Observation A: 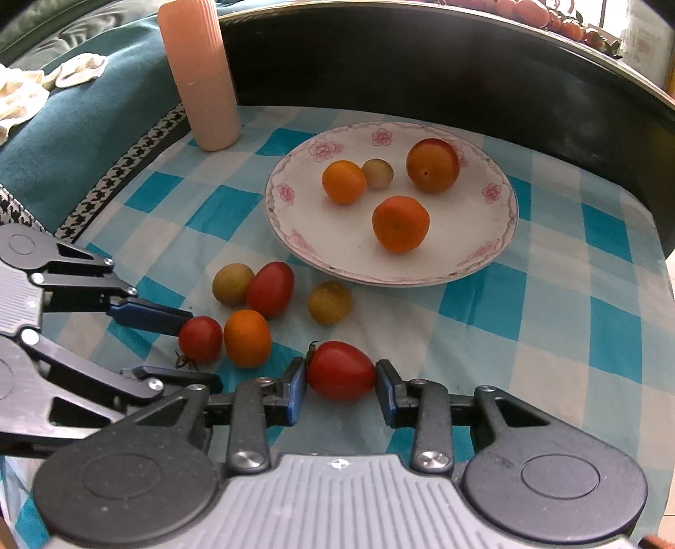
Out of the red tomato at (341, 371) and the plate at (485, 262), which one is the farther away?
The plate.
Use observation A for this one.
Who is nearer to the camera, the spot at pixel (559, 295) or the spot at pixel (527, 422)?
The spot at pixel (527, 422).
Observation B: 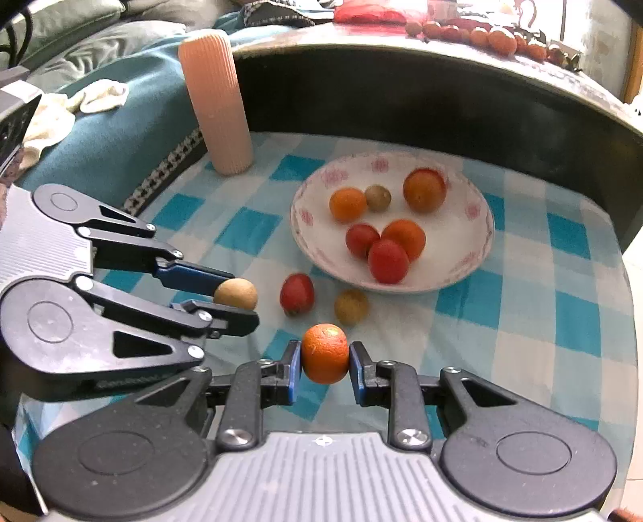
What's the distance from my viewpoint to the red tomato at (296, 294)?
22.0 cm.
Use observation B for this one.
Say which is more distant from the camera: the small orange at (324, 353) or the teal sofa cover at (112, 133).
The teal sofa cover.
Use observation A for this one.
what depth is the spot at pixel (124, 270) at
22.9 cm.
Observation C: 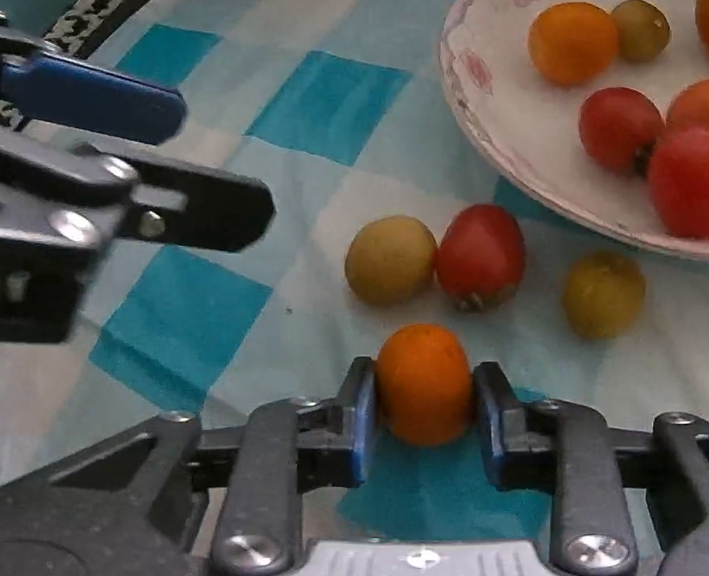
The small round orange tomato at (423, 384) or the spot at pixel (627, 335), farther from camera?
The spot at pixel (627, 335).
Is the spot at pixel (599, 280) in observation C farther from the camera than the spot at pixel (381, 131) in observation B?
Nope.
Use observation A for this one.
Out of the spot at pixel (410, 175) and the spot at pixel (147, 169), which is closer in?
The spot at pixel (410, 175).
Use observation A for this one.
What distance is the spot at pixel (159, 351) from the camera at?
18.8 cm.
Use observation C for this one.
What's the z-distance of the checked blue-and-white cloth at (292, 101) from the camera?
24.8 cm.
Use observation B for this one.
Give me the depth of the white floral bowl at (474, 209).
24.9 cm.
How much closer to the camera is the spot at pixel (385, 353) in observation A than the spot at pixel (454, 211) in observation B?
8.8 cm.
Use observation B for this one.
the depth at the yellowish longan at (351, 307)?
21.5 cm.
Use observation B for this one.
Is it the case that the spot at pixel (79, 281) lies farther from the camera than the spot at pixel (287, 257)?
Nope.
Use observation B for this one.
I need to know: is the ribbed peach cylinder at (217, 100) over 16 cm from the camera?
Yep.
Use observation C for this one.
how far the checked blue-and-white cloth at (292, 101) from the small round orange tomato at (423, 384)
15.9 cm.
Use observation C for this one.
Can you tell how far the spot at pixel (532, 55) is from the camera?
20.5 cm.
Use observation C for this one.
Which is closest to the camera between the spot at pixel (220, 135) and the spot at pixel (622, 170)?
The spot at pixel (622, 170).
